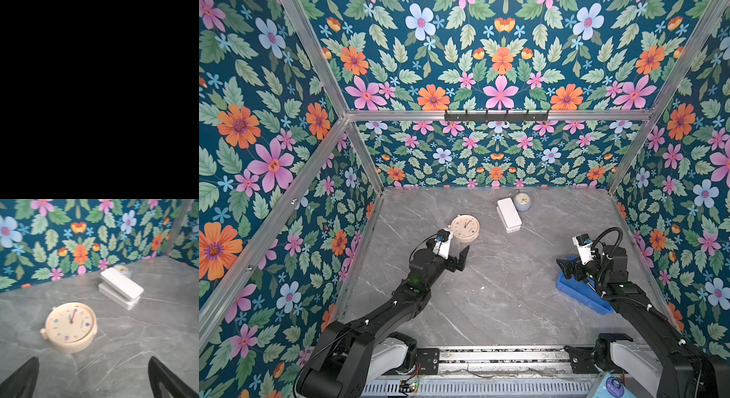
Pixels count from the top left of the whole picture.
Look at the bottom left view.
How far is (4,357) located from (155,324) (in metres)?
0.390

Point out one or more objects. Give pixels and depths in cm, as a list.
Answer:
- cream clock (70, 326): 27.0 cm

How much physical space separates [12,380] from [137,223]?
689 mm

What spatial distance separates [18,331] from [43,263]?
0.280 m

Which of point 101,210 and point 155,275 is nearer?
point 101,210

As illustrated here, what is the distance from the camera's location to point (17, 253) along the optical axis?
1.310ft

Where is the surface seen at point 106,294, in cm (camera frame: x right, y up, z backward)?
(2.4, 1.4, -40.7)

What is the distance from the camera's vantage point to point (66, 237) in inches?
17.77

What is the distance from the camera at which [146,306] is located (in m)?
0.385

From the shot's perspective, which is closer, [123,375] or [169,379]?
[169,379]

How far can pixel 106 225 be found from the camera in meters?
0.501

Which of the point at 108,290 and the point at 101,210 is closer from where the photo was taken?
the point at 108,290

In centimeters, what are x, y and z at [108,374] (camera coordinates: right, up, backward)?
(1.8, -14.6, -22.6)

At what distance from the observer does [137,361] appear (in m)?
0.249

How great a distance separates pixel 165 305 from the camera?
392 millimetres

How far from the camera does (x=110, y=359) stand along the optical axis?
249 mm

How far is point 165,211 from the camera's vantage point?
0.613m

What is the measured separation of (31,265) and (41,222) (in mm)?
157
